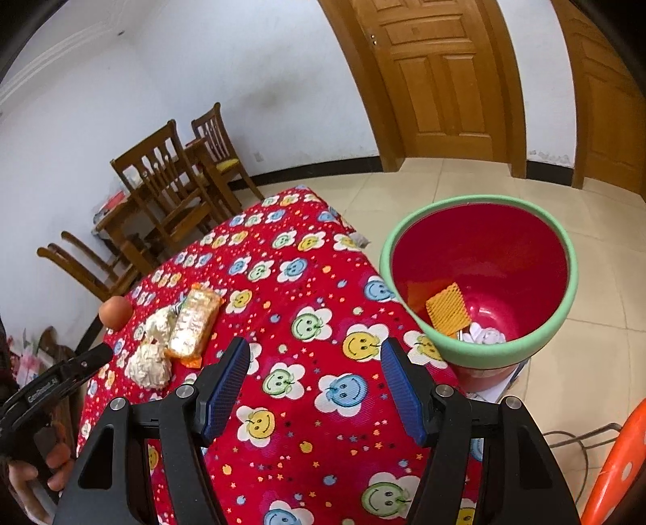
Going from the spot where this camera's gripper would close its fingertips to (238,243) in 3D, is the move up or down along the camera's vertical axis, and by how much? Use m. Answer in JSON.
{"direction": "up", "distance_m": 0.091}

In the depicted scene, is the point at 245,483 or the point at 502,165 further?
the point at 502,165

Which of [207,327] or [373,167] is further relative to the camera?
[373,167]

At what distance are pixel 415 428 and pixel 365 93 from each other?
64.22 inches

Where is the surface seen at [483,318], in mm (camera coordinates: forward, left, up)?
(398, -319, -81)

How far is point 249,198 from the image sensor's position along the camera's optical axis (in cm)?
214.5

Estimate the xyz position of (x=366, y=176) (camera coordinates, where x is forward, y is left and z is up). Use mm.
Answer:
(1632, -344, 700)

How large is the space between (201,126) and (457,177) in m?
1.907

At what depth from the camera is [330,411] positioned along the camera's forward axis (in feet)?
0.524

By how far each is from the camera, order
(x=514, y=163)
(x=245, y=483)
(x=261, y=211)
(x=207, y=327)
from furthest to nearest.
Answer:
(x=514, y=163) → (x=261, y=211) → (x=207, y=327) → (x=245, y=483)

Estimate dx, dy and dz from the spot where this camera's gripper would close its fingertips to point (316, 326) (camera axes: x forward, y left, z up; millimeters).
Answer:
(90, 2, -8)

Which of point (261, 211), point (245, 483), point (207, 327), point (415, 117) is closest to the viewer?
point (245, 483)

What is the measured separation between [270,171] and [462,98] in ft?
5.559

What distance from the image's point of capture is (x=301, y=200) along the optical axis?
416mm

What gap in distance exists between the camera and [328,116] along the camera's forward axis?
1447mm

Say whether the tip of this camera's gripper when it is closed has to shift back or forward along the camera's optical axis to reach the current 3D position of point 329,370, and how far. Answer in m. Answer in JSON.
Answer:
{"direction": "forward", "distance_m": 0.056}

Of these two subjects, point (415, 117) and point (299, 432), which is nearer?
point (299, 432)

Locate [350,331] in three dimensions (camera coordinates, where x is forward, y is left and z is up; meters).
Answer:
(0.203, -0.027, -0.046)

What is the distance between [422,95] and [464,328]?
61.08 inches

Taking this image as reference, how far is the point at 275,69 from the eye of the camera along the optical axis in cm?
127.0

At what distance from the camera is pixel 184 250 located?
1.553ft

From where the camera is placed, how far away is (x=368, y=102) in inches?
48.53

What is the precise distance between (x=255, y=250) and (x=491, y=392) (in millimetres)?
455

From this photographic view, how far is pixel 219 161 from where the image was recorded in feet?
5.631

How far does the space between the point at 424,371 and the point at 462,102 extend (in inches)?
68.25

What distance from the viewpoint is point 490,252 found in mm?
336

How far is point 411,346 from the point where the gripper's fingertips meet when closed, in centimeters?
8.1
